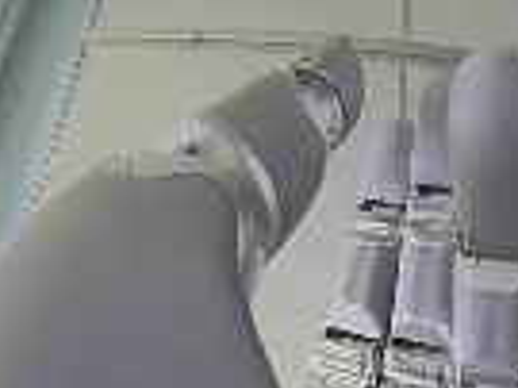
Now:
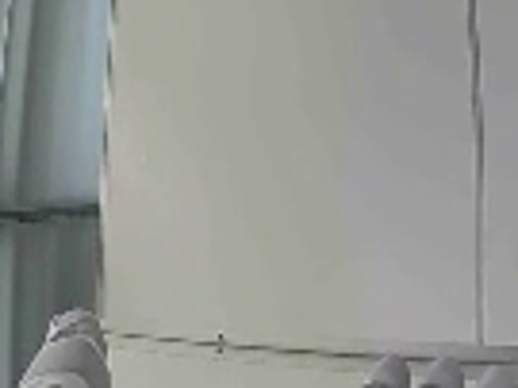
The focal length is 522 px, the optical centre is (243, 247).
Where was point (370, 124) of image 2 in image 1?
[278, 300]
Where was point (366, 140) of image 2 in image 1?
[272, 314]
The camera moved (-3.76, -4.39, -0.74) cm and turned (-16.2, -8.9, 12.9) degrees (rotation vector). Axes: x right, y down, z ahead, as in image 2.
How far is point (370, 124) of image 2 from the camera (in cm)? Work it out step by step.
In image 1: (278, 300)
Lens distortion: too large to triangulate
Depth ≈ 100.3 cm
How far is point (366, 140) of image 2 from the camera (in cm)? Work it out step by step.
In image 1: (272, 314)
Lens distortion: too large to triangulate
Depth ≈ 100.7 cm
